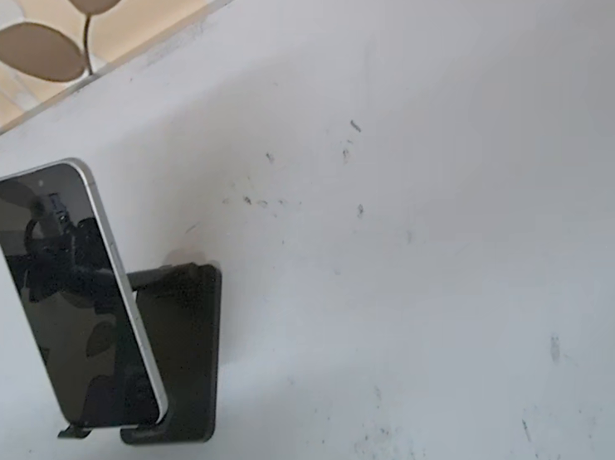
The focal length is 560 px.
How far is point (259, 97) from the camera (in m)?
0.479
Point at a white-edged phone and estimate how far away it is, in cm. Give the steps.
Position in the image: (46, 210)
Endpoints: (31, 170), (121, 425)
Apparent size = √((121 − 31)² + (425 − 170)²) = 270 px
Real size ≈ 14.4 cm
Distance = focal length × real size / apparent size = 560 × 14.4 / 270 = 29.9 cm
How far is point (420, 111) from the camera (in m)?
0.405
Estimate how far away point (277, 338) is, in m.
0.374
